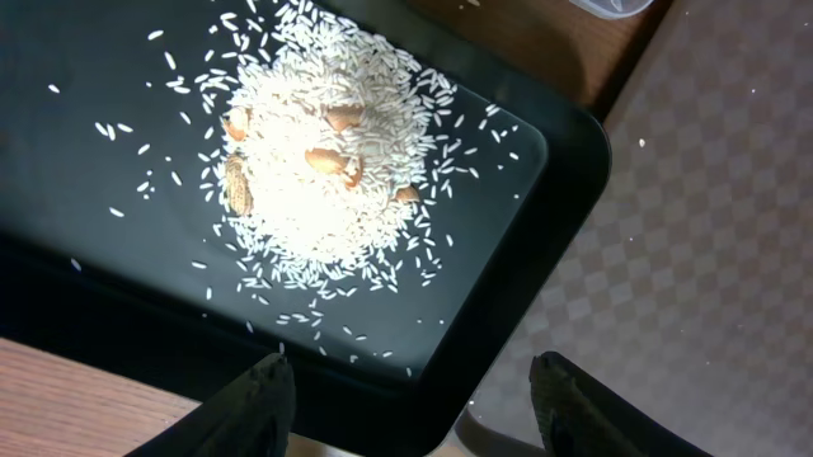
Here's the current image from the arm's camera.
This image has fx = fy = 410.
can u tell if the black tray at <94, 317> is left or right of gripper
A: right B: left
B
How far in front of the tool tip does the black tray at <94, 317> sit along the approach axis, ignoring sideways offset?
A: 0.148 m B: 0.081 m
B
